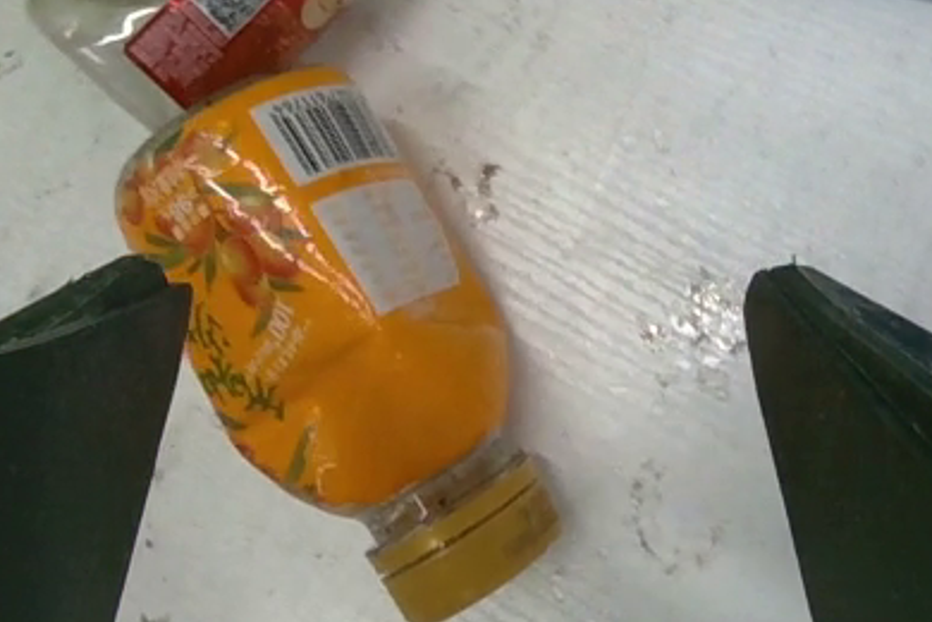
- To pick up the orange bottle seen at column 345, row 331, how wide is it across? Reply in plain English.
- Measured across, the orange bottle seen at column 345, row 331 comes to 6.2 cm.
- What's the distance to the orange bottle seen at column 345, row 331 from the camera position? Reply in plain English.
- From the viewpoint of this photo, the orange bottle seen at column 345, row 331 is 20.4 cm away.
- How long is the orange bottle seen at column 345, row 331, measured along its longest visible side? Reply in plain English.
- The true length of the orange bottle seen at column 345, row 331, not its pixel size, is 11.4 cm.
